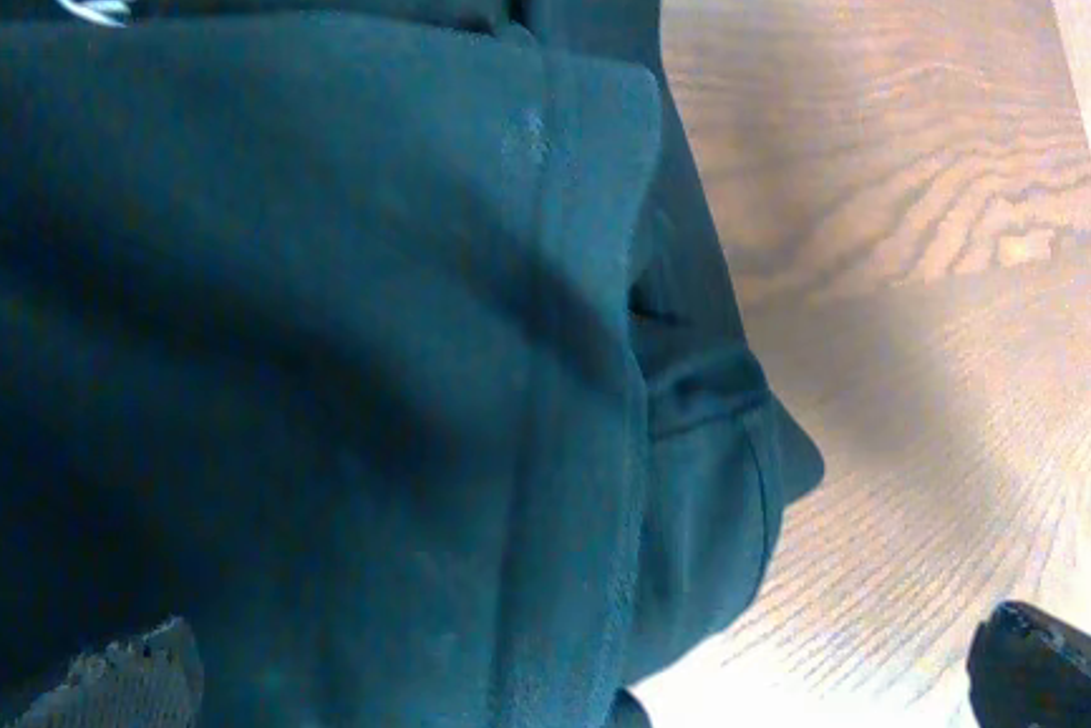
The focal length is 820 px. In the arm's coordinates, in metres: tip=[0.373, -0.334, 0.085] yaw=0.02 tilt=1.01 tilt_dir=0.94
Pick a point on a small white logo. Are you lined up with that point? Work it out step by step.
Small white logo: at (97, 3)
Where the gripper would land if it went straight down: (384, 635)
Gap right in the picture ≈ -0.050 m
Gap up in the picture ≈ 0.102 m
Picture right, in the arm's axes = (cos(yaw), sin(yaw)) = (cos(0.02), sin(0.02)) = (1.000, 0.020)
Picture up, in the arm's axes = (-sin(yaw), cos(yaw)) = (-0.020, 1.000)
Move = gap right * picture right + gap up * picture up = -0.050 * (1.000, 0.020) + 0.102 * (-0.020, 1.000) = (-0.052, 0.101) m
New position = tip + move = (0.373, -0.334) + (-0.052, 0.101) = (0.321, -0.233) m
Length of the move = sqrt((-0.052)^2 + 0.101^2) = 0.114 m
Lined up (within 0.02 m)? 0.114 >= 0.02, so no
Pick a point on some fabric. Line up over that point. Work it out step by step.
Fabric: at (265, 358)
Where the gripper would land if it went straight down: (384, 635)
Gap right in the picture ≈ -0.023 m
Gap up in the picture ≈ 0.039 m
Picture right, in the arm's axes = (cos(yaw), sin(yaw)) = (cos(0.02), sin(0.02)) = (1.000, 0.020)
Picture up, in the arm's axes = (-sin(yaw), cos(yaw)) = (-0.020, 1.000)
Move = gap right * picture right + gap up * picture up = -0.023 * (1.000, 0.020) + 0.039 * (-0.020, 1.000) = (-0.024, 0.039) m
New position = tip + move = (0.373, -0.334) + (-0.024, 0.039) = (0.349, -0.295) m
Length of the move = sqrt((-0.024)^2 + 0.039^2) = 0.046 m
Lined up already (within 0.02 m)? 0.046 >= 0.02, so no
